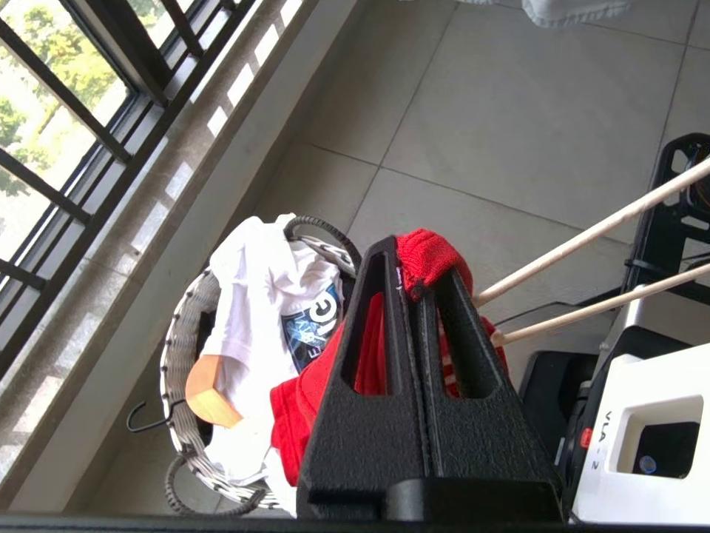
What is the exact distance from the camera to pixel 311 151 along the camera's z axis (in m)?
1.235

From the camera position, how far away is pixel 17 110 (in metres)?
0.724

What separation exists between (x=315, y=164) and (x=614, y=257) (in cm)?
73.0

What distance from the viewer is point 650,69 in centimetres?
121.7

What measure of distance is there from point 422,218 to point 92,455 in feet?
2.781

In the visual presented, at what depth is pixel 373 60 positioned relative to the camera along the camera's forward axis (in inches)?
52.19

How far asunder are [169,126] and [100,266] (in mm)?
304

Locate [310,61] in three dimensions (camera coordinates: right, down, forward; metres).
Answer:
(-0.110, -0.510, 1.202)

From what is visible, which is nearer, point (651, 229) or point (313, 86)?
point (651, 229)

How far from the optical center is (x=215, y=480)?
2.170ft

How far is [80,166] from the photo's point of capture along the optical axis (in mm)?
874

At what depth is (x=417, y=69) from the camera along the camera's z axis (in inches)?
51.04

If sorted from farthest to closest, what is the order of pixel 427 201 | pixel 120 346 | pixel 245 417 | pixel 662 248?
pixel 427 201
pixel 120 346
pixel 245 417
pixel 662 248

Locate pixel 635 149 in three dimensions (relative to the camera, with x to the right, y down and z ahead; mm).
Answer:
(671, -278, 1135)

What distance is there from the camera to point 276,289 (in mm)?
732

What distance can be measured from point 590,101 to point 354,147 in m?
0.603

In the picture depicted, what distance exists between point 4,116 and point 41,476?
23.21 inches

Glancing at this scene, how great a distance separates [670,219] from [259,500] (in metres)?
0.636

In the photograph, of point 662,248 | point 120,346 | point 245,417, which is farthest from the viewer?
point 120,346

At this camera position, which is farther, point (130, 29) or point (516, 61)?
point (516, 61)

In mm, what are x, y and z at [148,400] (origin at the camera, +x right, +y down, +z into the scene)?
(-444, 288, 1037)

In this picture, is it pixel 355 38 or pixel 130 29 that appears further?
pixel 355 38

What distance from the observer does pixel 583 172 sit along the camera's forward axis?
112.9 centimetres
